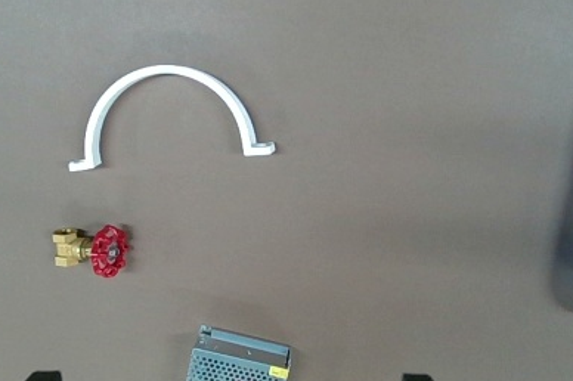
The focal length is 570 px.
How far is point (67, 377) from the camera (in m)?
0.630
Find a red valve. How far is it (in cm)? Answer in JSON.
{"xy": [110, 242], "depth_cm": 55.8}
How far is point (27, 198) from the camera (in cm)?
59.0
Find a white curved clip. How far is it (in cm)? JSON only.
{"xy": [96, 120], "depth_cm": 54.2}
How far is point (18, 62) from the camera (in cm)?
56.0
